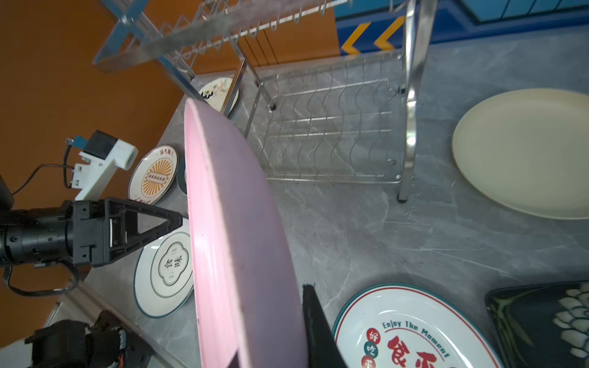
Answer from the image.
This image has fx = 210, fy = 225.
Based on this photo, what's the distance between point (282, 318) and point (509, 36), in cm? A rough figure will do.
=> 63 cm
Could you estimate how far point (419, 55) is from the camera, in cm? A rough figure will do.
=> 21 cm
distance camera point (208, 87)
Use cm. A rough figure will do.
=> 70 cm
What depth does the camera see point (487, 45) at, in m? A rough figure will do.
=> 0.41 m
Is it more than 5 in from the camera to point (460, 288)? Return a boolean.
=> true
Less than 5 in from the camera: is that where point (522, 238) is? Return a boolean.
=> false
